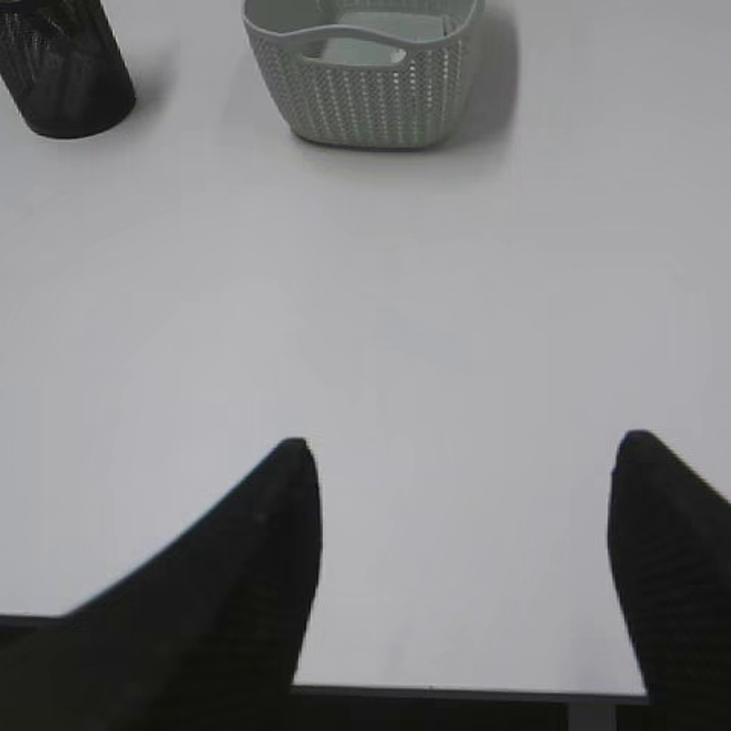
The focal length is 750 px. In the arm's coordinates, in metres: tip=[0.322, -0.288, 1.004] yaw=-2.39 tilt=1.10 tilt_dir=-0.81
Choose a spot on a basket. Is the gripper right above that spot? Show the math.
Basket: pixel (366, 90)
Spot straight below the gripper: below the picture
Gap right in the picture ≈ -0.060 m
Gap up in the picture ≈ 0.359 m
Picture right, in the arm's axes = (cos(yaw), sin(yaw)) = (cos(-2.39), sin(-2.39)) = (-0.731, -0.683)
Picture up, in the arm's axes = (-sin(yaw), cos(yaw)) = (0.683, -0.731)
Move = gap right * picture right + gap up * picture up = -0.060 * (-0.731, -0.683) + 0.359 * (0.683, -0.731) = (0.289, -0.221) m
Goal = tip + move = (0.322, -0.288) + (0.289, -0.221) = (0.611, -0.509) m
Length of the move = sqrt(0.289^2 + (-0.221)^2) = 0.364 m
Lined up (within 0.02 m)? 0.364 >= 0.02, so no
